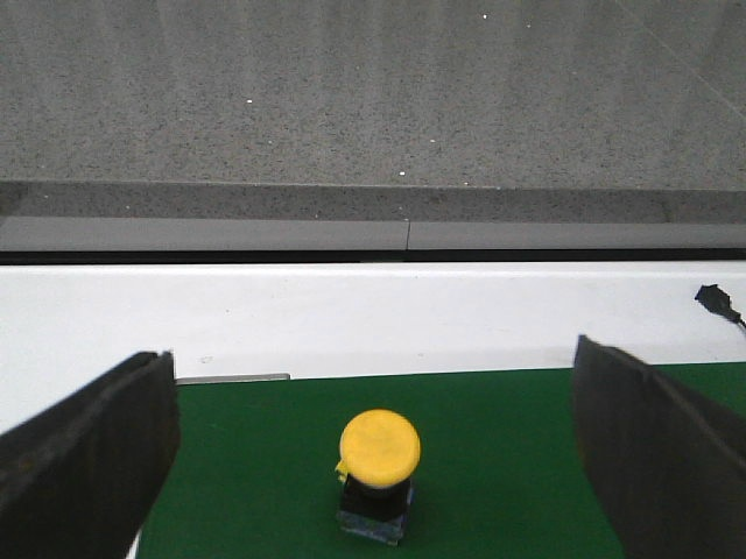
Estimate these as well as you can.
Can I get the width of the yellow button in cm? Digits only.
3.6
